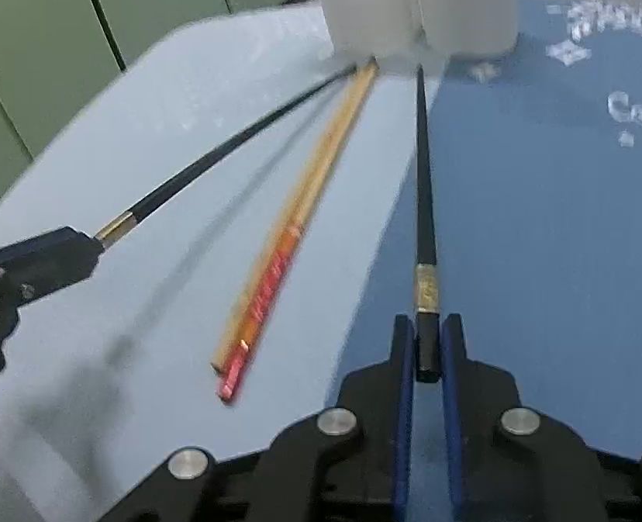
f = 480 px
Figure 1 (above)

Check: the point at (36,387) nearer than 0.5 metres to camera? Yep.
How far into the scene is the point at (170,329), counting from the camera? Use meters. 0.211
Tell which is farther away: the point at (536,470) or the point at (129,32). point at (129,32)
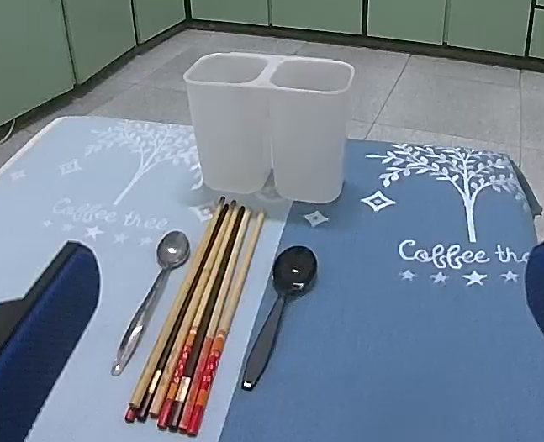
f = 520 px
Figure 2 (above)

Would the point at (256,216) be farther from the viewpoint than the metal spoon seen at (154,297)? Yep.
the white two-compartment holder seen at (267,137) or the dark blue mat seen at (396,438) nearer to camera dark blue mat
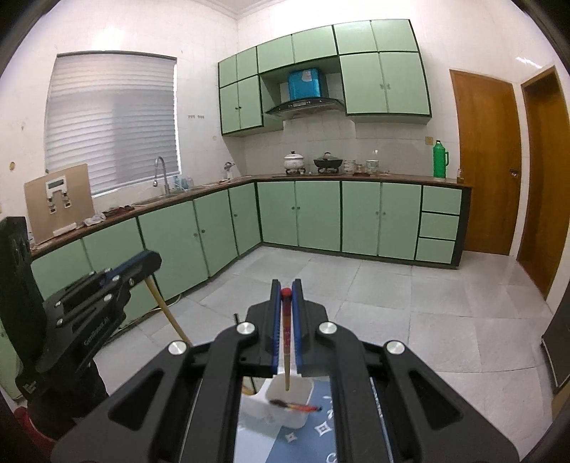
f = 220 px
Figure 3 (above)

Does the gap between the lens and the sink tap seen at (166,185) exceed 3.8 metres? Nope.
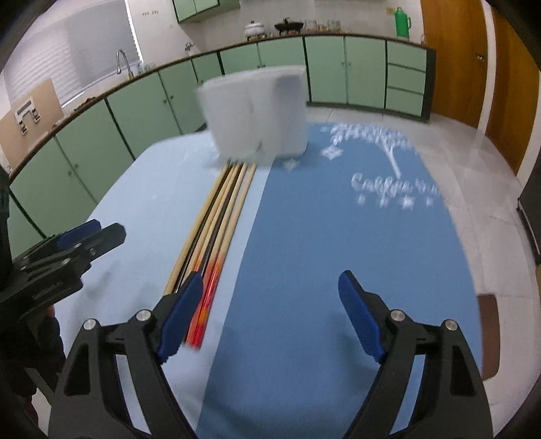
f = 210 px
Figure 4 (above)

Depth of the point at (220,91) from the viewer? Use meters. 0.224
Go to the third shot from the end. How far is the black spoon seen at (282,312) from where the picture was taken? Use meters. 0.397
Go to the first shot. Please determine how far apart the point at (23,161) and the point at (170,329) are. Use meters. 1.387
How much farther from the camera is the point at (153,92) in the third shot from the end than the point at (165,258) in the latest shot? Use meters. 1.714
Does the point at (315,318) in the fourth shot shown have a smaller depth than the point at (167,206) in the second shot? Yep.
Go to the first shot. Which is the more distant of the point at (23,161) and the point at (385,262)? point at (23,161)
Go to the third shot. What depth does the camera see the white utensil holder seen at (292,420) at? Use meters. 0.280
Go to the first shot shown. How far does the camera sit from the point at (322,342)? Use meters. 0.183
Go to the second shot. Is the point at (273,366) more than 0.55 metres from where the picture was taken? Nope.
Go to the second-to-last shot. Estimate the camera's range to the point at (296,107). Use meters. 1.914
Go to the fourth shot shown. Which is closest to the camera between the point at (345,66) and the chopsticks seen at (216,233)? chopsticks seen at (216,233)
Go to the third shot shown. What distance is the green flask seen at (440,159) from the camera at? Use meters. 1.416
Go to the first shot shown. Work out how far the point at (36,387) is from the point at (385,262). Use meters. 0.192
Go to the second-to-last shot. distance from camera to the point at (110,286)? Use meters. 0.123
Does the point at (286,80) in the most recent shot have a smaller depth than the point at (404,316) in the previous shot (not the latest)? Yep.
